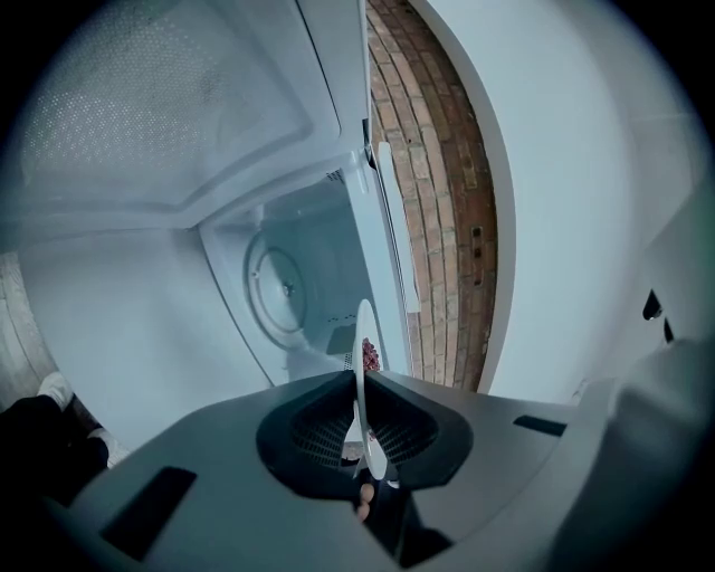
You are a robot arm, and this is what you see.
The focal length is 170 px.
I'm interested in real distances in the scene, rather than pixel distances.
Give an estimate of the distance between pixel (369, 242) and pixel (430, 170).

506 millimetres

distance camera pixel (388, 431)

78 millimetres

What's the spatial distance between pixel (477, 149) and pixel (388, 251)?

643 millimetres

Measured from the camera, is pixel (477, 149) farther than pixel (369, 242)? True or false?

true

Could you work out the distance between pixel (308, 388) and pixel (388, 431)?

53 millimetres

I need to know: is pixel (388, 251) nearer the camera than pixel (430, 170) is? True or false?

true

